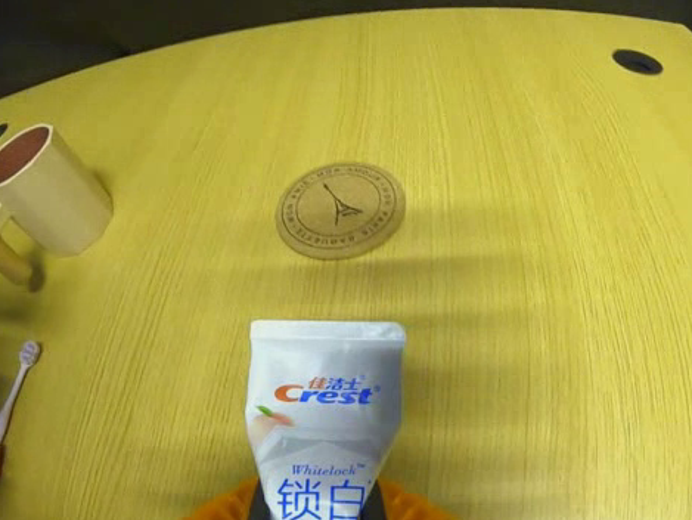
the toothbrush z distance from camera = 0.332 m.
estimated depth of the toothpaste = 0.143 m.
the cup at <37, 182> / the round cork coaster at <340, 207> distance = 0.234 m.
the round cork coaster aperture needed = 0.095 m.
viewer distance to the cup = 0.311 m.
